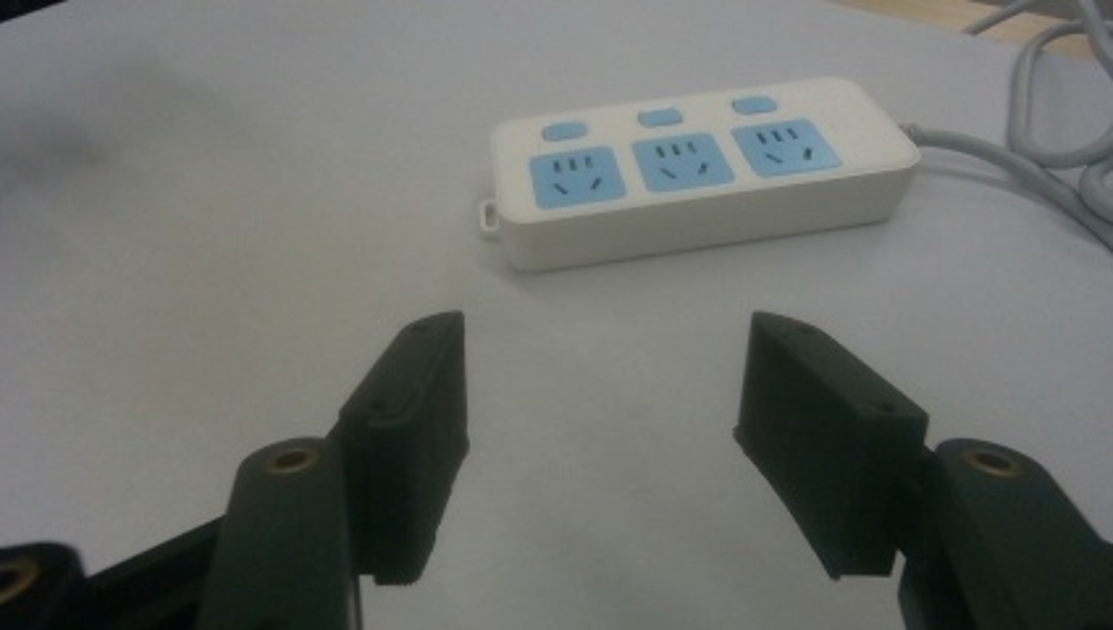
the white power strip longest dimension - 16.8 centimetres
